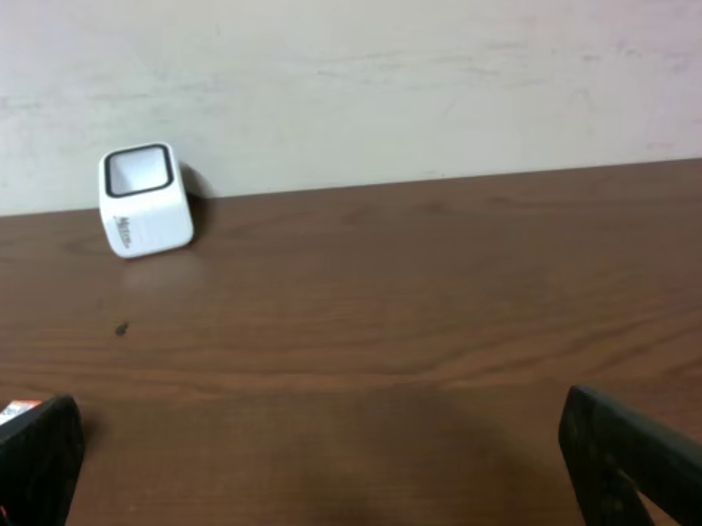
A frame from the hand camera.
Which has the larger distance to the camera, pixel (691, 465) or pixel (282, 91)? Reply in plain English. In terms of distance to the camera, between pixel (691, 465) and pixel (282, 91) the larger belongs to pixel (282, 91).
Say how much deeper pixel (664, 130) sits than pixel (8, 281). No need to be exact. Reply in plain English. Pixel (664, 130) is farther from the camera than pixel (8, 281) by 118 mm.
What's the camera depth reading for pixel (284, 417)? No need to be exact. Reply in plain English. Pixel (284, 417) sits 299 mm from the camera.
